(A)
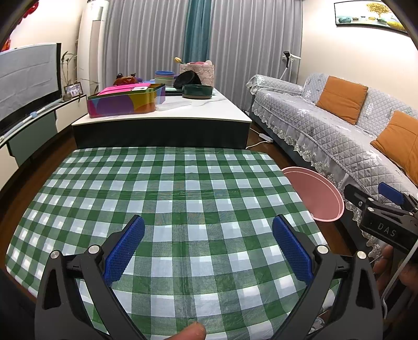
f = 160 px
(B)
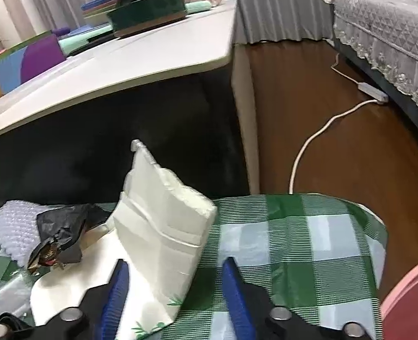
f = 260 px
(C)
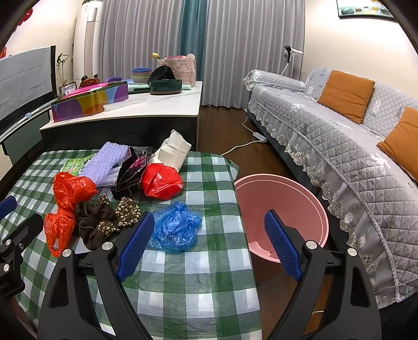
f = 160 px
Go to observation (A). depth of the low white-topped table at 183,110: about 0.487 m
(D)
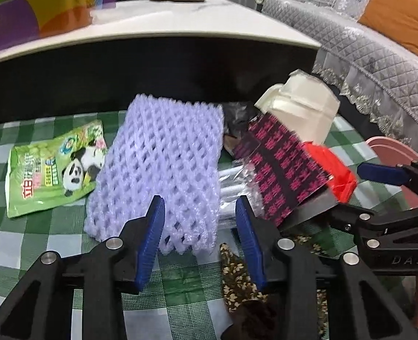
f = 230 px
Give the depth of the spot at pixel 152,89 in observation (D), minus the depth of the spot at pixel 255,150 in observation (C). -0.900 m
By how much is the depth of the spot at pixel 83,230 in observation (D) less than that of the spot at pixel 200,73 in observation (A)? 0.682 m
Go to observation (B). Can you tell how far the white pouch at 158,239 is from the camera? about 0.115 m
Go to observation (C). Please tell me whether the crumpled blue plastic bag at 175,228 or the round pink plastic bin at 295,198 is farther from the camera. the round pink plastic bin
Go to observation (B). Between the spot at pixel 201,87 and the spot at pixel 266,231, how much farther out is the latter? about 0.025 m
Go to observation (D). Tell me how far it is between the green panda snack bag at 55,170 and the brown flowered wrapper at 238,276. about 0.191 m
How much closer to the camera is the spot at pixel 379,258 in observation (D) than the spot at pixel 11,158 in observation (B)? 0.097 m
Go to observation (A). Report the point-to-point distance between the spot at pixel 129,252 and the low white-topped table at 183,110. about 0.474 m
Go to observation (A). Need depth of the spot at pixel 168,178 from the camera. about 0.361 m
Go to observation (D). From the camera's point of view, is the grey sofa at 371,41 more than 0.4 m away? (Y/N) Y
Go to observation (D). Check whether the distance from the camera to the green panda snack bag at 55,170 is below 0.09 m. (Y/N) N
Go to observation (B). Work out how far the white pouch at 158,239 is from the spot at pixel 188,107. about 0.073 m
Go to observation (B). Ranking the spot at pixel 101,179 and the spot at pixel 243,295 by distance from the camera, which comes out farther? the spot at pixel 101,179
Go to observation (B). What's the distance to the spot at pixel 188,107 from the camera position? about 0.141 m
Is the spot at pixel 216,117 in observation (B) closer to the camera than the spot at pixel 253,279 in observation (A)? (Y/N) Y
